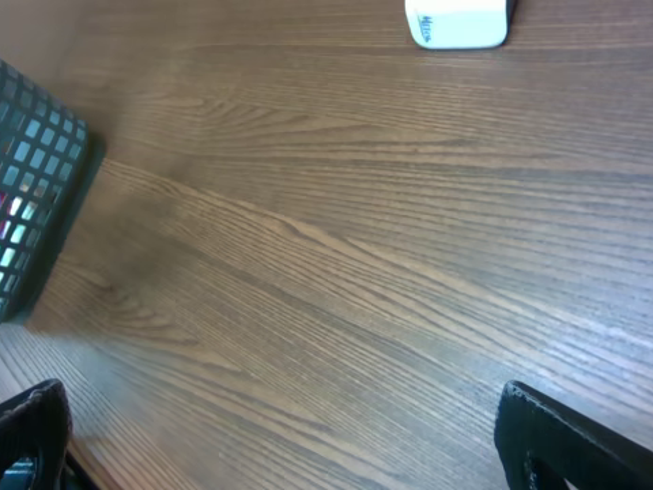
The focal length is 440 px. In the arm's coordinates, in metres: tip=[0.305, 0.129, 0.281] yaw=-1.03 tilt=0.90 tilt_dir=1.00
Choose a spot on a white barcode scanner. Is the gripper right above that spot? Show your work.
White barcode scanner: pixel (452, 25)
Where the gripper would land: (472, 405)
Offset right in the picture ~ 0.033 m, after correcting for the viewing angle (in raw pixels, the point is left of the landing spot)
Offset up in the picture ~ 0.328 m
Picture right, in the arm's axes = (cos(yaw), sin(yaw)) = (cos(-1.03), sin(-1.03)) = (0.515, -0.857)
Picture up, in the arm's axes = (-sin(yaw), cos(yaw)) = (0.857, 0.515)
Move = offset right * picture right + offset up * picture up = 0.033 * (0.515, -0.857) + 0.328 * (0.857, 0.515) = (0.298, 0.141) m
New position = tip + move = (0.305, 0.129) + (0.298, 0.141) = (0.603, 0.270) m
Distance to move = sqrt(0.298**2 + 0.141**2) = 0.330 m
Lined up (within 0.02 m)? 0.330 >= 0.02, so no
